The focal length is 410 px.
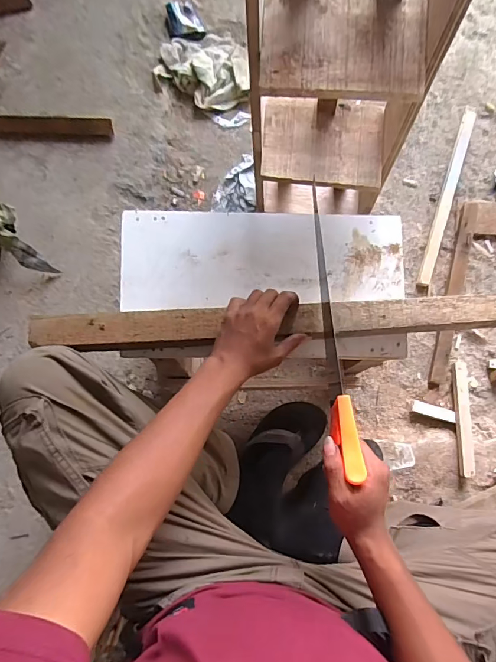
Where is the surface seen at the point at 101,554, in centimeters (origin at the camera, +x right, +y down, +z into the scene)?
(-10.7, 16.7, 28.9)

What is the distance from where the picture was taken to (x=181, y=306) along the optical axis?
0.64 m

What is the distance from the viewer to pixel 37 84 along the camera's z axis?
3.274ft

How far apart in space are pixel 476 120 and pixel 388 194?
0.28 m

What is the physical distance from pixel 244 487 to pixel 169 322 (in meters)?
0.36

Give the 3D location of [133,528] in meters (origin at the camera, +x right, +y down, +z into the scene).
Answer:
(-0.096, 0.168, 0.331)

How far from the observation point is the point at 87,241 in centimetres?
91.4

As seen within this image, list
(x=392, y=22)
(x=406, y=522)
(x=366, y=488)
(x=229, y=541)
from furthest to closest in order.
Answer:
1. (x=406, y=522)
2. (x=392, y=22)
3. (x=229, y=541)
4. (x=366, y=488)

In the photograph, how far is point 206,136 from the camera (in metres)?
1.00

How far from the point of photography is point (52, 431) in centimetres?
46.8

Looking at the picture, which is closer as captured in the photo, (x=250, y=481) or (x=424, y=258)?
(x=250, y=481)

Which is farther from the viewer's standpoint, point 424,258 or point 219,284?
point 424,258

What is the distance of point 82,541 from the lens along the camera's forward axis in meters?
0.29

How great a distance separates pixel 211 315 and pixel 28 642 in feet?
1.39

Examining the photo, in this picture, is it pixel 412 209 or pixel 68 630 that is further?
pixel 412 209

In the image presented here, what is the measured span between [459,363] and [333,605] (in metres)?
0.62

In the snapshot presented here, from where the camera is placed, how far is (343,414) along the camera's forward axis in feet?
1.43

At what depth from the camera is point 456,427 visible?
80.9cm

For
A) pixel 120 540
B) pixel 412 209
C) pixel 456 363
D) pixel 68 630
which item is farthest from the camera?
pixel 412 209

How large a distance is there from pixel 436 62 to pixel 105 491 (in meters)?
0.60

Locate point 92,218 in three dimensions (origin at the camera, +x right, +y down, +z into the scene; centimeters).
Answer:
(-31.5, -22.0, 93.0)

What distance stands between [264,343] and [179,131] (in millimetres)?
663

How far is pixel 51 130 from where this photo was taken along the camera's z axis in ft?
3.21
